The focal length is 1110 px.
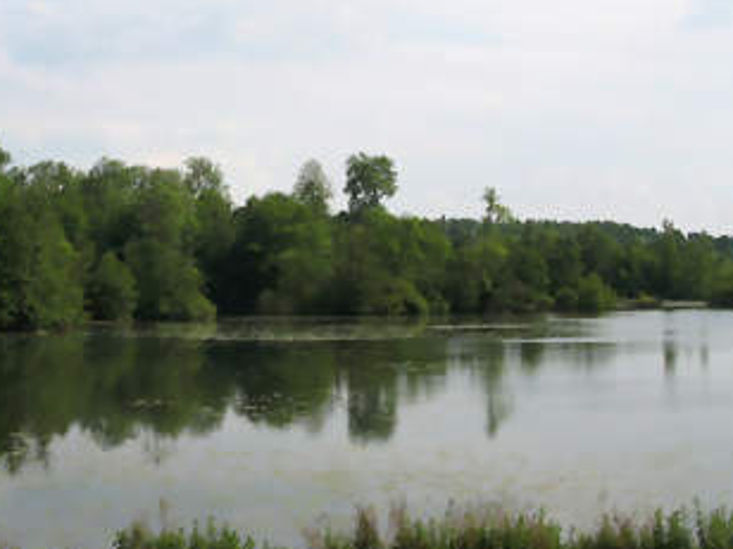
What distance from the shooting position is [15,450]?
76.3ft

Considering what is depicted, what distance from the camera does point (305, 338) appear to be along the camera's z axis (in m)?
57.1

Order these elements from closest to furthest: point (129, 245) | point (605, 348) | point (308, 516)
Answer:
point (308, 516), point (605, 348), point (129, 245)

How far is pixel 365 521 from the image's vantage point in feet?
46.1

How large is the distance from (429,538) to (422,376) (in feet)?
77.7

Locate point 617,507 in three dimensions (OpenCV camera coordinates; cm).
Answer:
(388, 363, 1797)

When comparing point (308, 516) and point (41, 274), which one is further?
point (41, 274)

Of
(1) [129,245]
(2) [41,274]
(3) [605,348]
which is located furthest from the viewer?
(1) [129,245]

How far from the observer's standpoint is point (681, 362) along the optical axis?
144 feet

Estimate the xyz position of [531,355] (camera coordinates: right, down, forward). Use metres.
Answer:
(6.72, 3.31, 46.79)

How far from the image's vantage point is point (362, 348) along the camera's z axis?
50508 millimetres

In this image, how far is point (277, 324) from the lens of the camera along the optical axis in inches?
2803

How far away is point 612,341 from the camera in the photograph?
55939mm

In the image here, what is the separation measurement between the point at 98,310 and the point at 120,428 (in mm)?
48566

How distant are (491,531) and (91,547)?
544cm

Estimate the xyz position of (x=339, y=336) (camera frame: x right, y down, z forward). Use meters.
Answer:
(-1.50, 3.25, 58.70)

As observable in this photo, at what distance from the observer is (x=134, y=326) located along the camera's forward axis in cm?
7052

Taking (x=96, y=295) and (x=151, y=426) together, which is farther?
(x=96, y=295)

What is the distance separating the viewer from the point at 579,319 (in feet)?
260

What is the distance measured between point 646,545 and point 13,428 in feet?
56.8

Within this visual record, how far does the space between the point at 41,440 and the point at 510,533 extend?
1397 cm

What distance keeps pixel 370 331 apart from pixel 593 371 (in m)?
24.1

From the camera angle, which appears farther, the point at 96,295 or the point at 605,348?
the point at 96,295
